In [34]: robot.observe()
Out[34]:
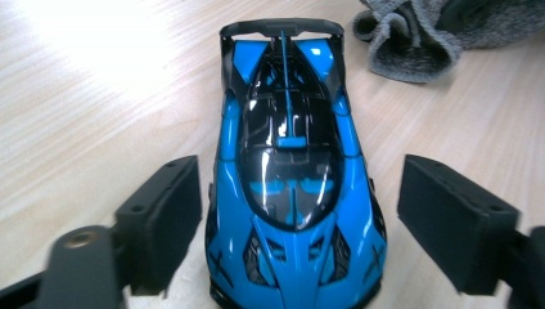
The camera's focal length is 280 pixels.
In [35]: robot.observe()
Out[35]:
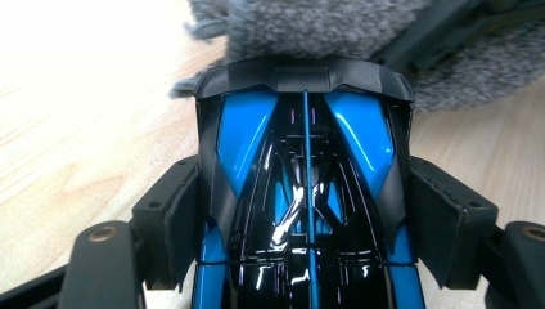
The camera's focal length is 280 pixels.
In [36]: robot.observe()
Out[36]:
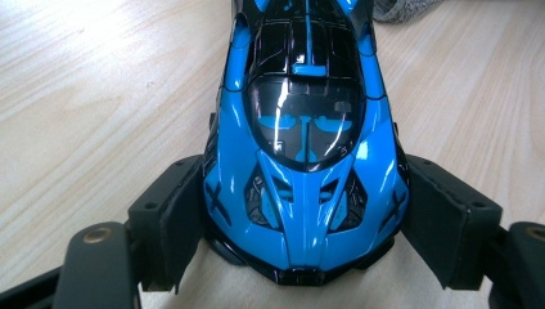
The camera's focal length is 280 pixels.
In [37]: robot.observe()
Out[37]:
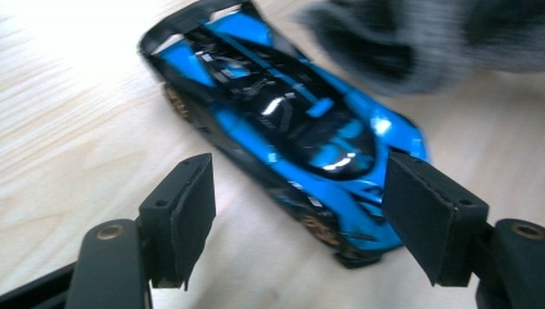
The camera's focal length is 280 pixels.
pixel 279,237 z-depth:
12 centimeters
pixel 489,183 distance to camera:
15 centimeters
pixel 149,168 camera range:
13 centimeters
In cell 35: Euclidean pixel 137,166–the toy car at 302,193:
9 centimeters
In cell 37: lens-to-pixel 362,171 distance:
12 centimeters
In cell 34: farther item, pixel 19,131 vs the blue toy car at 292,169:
pixel 19,131
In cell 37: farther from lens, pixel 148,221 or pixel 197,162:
pixel 197,162
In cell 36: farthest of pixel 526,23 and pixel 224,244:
pixel 526,23
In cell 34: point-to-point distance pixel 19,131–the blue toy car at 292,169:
16 centimeters
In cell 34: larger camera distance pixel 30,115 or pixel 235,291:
pixel 30,115
